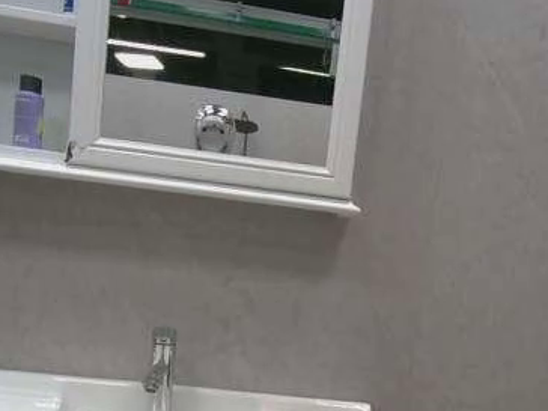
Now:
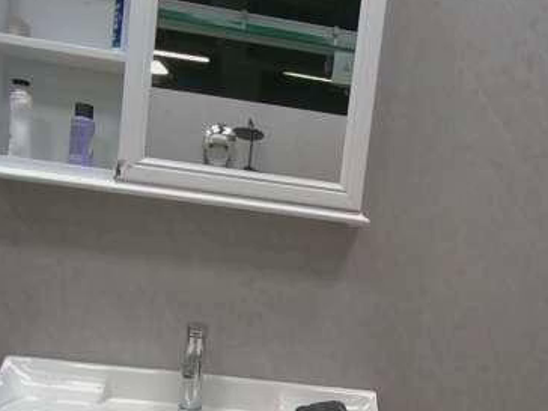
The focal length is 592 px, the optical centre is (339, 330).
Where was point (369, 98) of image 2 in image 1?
[359, 73]
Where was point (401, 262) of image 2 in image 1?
[397, 258]
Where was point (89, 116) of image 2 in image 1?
[37, 91]
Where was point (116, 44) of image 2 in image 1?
[68, 8]
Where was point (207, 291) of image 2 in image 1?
[177, 291]
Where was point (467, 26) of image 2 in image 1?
out of view
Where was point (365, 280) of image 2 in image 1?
[356, 278]
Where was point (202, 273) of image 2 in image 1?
[171, 271]
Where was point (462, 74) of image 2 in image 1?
[466, 44]
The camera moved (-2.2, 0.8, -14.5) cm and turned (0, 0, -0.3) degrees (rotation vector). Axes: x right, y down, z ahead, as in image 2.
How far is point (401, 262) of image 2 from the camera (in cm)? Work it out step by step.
Match in image 1: (397, 258)
Lens distortion: small
With the camera's turn undone = (397, 258) rotated by (0, 0, 0.3) degrees = (397, 258)
Parallax in x = 397 - 401 = -4 px, too small to triangulate
Estimated depth: about 124.5 cm
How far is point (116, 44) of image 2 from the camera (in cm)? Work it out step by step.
Match in image 1: (68, 8)
Lens distortion: too large to triangulate
Estimated depth: about 111.5 cm
